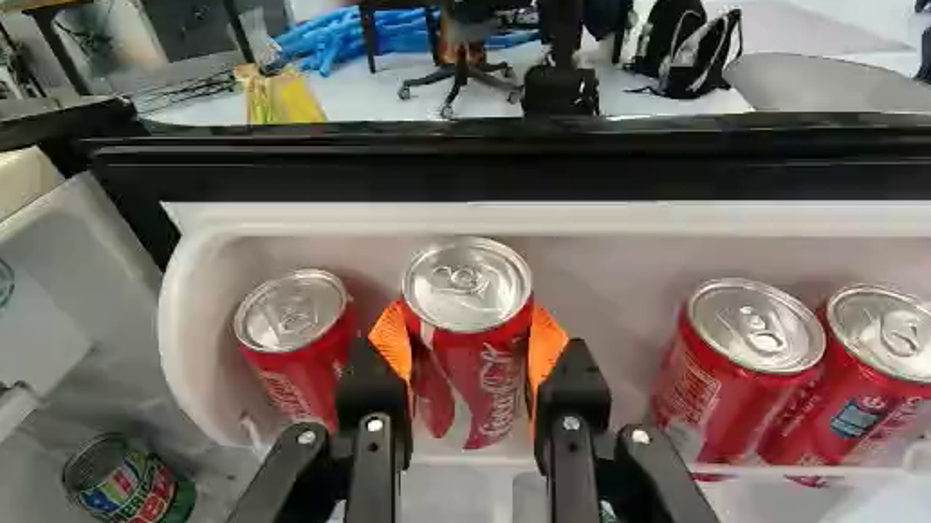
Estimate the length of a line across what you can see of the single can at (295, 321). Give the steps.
Physical size ~ 7.3 cm
Edges: (278, 410), (305, 270)
Size in the image = sqrt((305 - 278)**2 + (410 - 270)**2) = 143 px
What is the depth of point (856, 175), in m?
0.18
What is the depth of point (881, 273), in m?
0.20
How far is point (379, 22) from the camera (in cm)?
305.1
